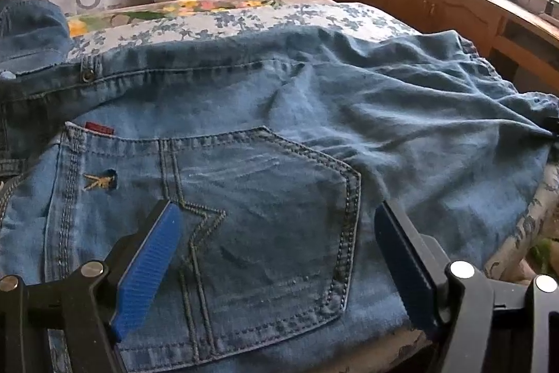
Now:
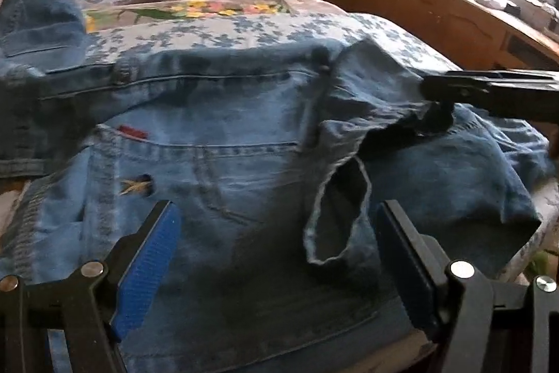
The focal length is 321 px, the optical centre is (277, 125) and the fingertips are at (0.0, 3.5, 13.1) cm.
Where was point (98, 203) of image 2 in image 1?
[62, 199]
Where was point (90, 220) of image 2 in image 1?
[54, 215]
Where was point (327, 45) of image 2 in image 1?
[302, 31]
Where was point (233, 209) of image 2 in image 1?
[191, 201]
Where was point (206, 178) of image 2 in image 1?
[169, 170]
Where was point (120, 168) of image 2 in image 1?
[85, 164]
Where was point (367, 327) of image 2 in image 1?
[339, 323]
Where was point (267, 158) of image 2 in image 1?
[232, 145]
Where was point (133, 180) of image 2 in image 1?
[98, 176]
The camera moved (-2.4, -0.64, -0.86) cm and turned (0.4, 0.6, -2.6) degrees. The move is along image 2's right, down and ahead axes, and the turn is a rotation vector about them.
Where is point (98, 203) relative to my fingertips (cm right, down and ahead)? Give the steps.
Same point in image 1: (62, 199)
Lens distortion: too large to triangulate
Depth by eye ~ 15.1 cm
Right of the camera ~ -9.7 cm
Down from the camera ~ 4.2 cm
From the fingertips = (right, down, depth) - fingertips = (-9.7, 4.2, 15.1) - (0.0, 3.5, 13.1) = (-9.7, 0.7, 2.0) cm
If I closed now, would that point be between the fingertips? no
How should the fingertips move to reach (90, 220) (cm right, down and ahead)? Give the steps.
Same point in image 1: (54, 215)
Lens distortion: too large to triangulate
Depth by eye ~ 14.0 cm
Right of the camera ~ -9.6 cm
Down from the camera ~ 4.9 cm
From the fingertips = (right, down, depth) - fingertips = (-9.6, 4.9, 14.0) - (0.0, 3.5, 13.1) = (-9.6, 1.4, 0.9) cm
If I closed now, would that point be between the fingertips? no
